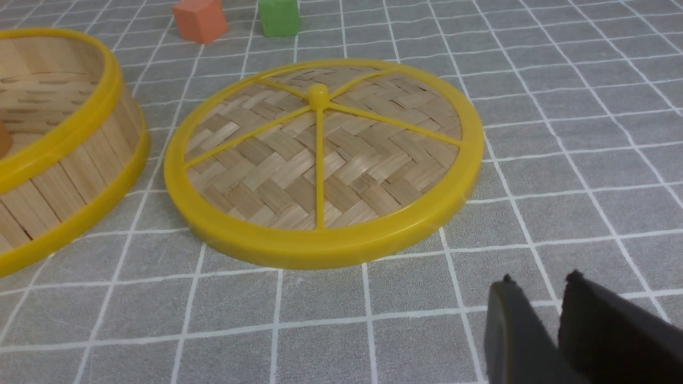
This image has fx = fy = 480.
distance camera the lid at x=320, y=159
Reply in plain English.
31.9 cm.
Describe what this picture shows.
A round woven lid with a yellow rim lies on a grey surface with a white grid, beside a yellow-rimmed container, with a red block and a green block behind and a dark gripper at the lower right.
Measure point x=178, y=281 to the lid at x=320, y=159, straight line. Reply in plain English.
approx 11.5 cm
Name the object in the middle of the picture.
A round woven lid
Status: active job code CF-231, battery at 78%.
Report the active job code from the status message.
The active job code is CF-231.
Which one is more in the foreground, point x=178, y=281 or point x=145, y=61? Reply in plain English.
Point x=178, y=281, by the look of it.
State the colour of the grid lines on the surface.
The grid lines are white.
